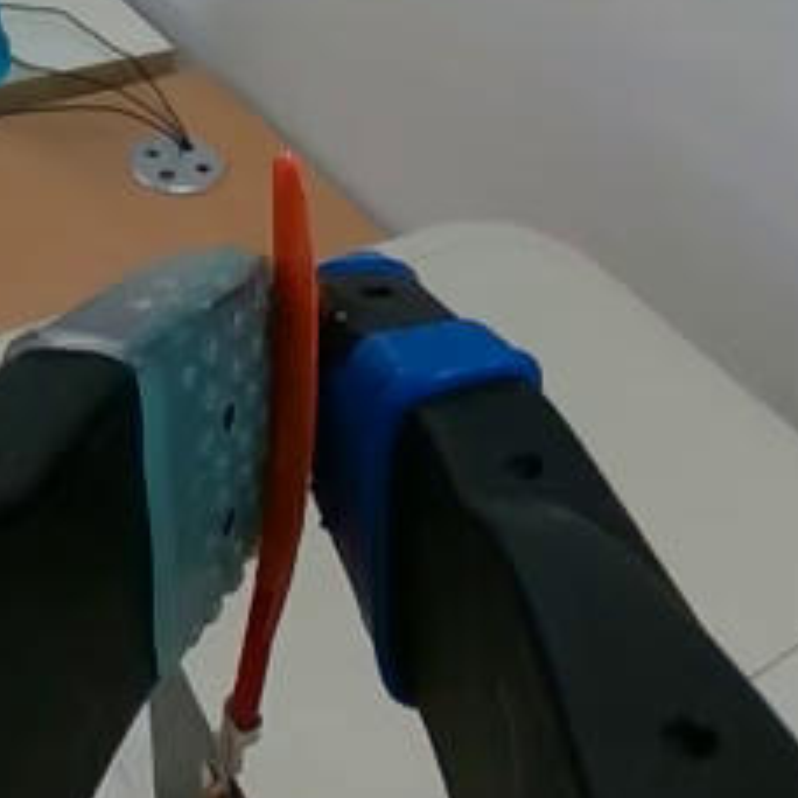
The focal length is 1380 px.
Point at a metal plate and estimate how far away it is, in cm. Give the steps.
Position in the image: (173, 169)
Edge pixels: (131, 159), (220, 175)
Span in the image = sqrt((220 - 131)^2 + (175 - 159)^2) = 90 px
Physical span: about 7.1 cm
Depth = focal length * physical span / span in the image = 1380 * 7.1 / 90 = 108.9 cm
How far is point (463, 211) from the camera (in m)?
0.982
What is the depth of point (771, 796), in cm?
6.2
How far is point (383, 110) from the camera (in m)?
1.025
